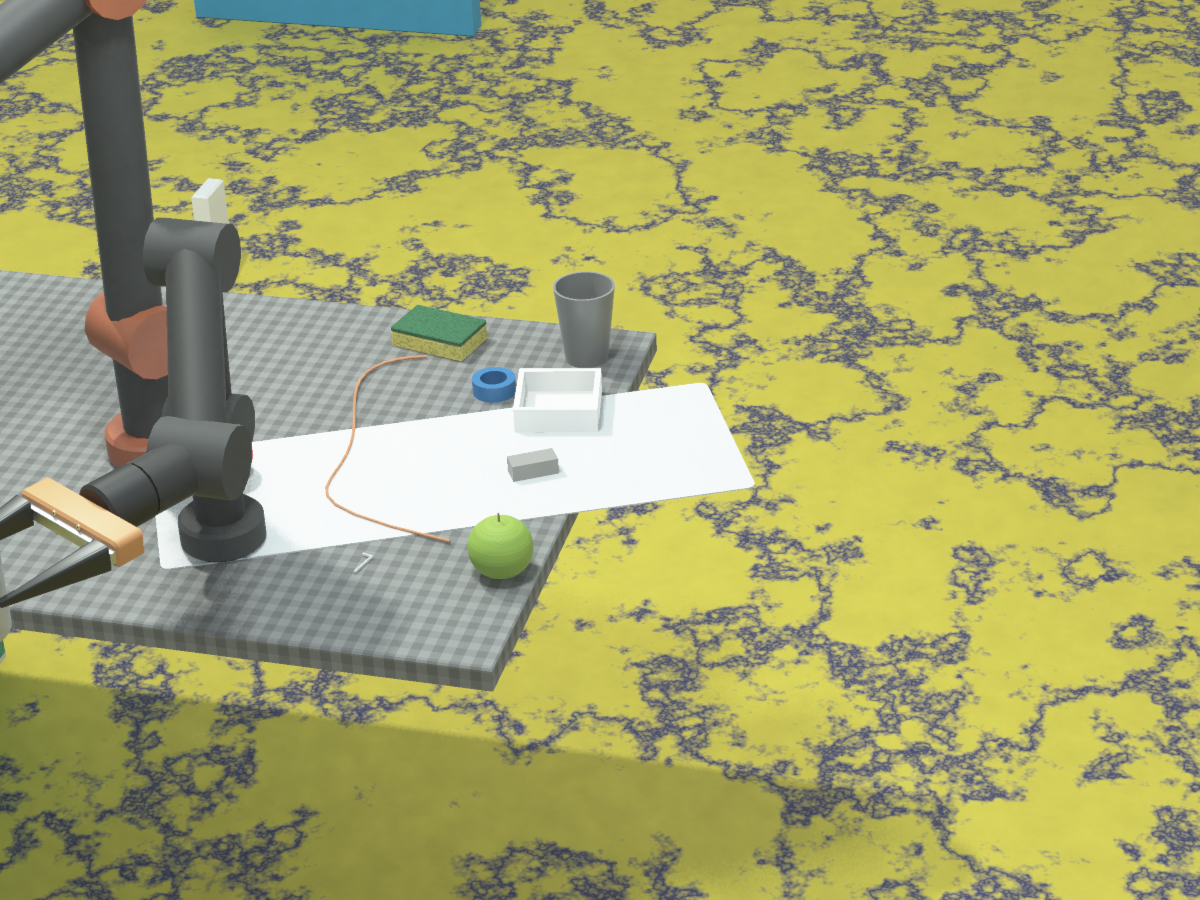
From this vantage point, how far off is the block at column 533, row 464 in metres? 2.78
From where this photo was taken, how far away is the tray at column 558, row 400 in metres? 2.93
Give me the depth of point column 1096, row 111. [metres] 5.12
Any idea how far the block at column 533, row 464 is from the tray at column 558, row 400 in metres? 0.17
